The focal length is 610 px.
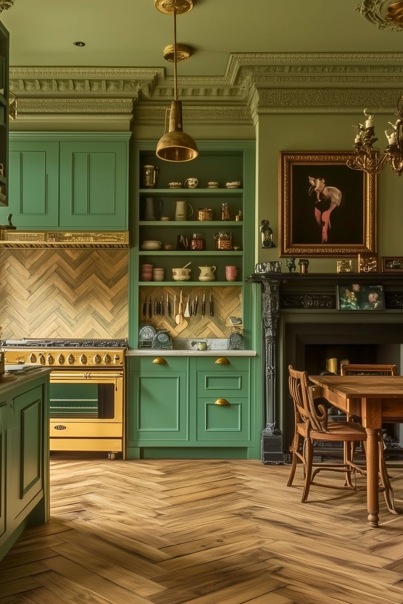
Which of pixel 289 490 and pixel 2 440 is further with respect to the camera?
pixel 289 490

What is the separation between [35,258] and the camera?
19.5 feet

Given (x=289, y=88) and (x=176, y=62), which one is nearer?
(x=176, y=62)

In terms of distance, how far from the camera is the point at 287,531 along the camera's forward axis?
358 cm

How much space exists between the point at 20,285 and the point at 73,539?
10.2ft

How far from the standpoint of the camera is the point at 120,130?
5599 mm

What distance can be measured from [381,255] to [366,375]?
1111 mm

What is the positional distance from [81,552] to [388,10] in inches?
154

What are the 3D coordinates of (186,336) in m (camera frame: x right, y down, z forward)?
(-0.15, 0.33, 5.95)

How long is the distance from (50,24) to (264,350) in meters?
3.11

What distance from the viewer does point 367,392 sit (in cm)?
369

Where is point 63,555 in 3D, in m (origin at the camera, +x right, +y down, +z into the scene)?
(-0.72, 1.31, 3.17)

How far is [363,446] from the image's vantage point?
5.19m

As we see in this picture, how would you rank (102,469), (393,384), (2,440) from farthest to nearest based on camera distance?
1. (102,469)
2. (393,384)
3. (2,440)

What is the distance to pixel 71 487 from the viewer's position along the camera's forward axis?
447cm

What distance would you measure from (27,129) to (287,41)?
8.14 ft

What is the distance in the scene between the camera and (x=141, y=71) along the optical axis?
5269mm

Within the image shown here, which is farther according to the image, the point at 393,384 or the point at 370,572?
the point at 393,384

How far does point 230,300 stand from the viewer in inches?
237

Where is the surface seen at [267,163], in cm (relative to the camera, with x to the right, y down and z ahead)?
(58, -123, 538)

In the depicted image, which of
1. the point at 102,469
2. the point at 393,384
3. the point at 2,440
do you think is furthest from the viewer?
the point at 102,469

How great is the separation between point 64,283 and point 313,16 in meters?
3.27

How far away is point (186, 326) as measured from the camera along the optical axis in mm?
5962
